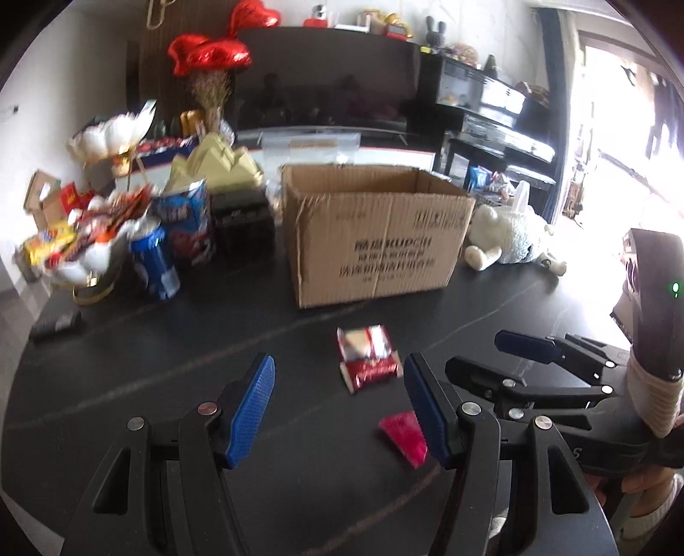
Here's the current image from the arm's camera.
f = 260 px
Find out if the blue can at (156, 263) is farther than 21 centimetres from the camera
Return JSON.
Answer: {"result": true}
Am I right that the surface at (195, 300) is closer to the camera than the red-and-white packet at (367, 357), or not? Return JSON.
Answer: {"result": false}
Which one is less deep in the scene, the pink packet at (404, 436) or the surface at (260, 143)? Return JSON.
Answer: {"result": "pink packet at (404, 436)"}
